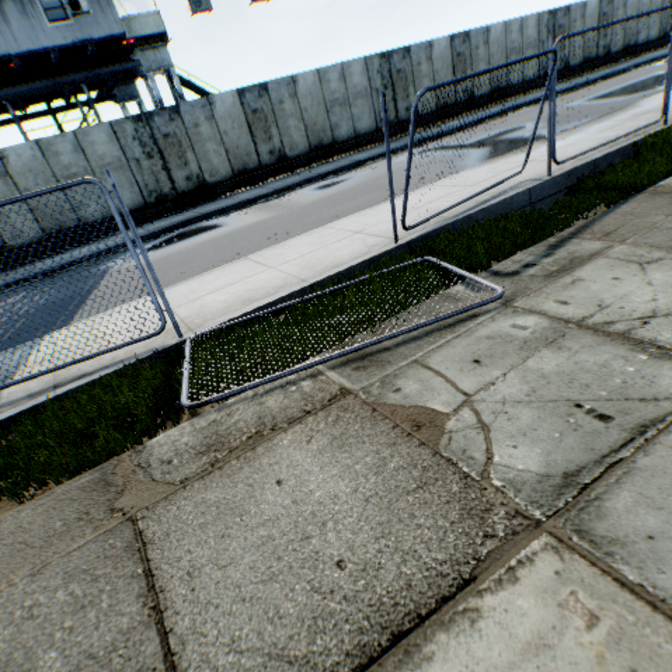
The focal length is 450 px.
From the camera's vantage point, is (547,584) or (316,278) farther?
(316,278)

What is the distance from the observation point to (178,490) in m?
3.38

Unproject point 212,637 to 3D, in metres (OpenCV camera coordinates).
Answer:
(-0.66, 1.61, 2.25)

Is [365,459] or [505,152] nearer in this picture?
[365,459]

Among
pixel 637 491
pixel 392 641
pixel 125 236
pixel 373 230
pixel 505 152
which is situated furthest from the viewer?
pixel 505 152

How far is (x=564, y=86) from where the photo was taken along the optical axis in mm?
24343

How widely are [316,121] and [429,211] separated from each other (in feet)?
44.4

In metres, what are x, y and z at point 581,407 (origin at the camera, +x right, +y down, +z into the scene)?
(1.74, 0.52, 3.12)

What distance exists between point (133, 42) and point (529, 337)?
2300 cm

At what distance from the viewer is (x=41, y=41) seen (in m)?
18.0

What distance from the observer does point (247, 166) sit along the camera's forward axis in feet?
63.5

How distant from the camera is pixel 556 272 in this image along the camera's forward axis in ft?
16.9

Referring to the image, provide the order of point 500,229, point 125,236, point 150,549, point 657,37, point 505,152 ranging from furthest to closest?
point 657,37
point 505,152
point 500,229
point 125,236
point 150,549

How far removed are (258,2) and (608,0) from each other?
19996 millimetres

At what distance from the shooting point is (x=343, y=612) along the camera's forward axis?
7.22 feet

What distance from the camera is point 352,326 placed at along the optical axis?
5.10 meters

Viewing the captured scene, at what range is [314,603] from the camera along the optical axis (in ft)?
7.48

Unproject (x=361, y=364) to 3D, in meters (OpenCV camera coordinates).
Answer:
(0.25, 0.29, 4.41)

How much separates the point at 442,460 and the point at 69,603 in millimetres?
2548

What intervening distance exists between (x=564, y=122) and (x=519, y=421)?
51.7ft

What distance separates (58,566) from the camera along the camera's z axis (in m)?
2.98

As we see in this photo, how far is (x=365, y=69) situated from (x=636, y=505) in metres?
22.3

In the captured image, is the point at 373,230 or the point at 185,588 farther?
the point at 373,230
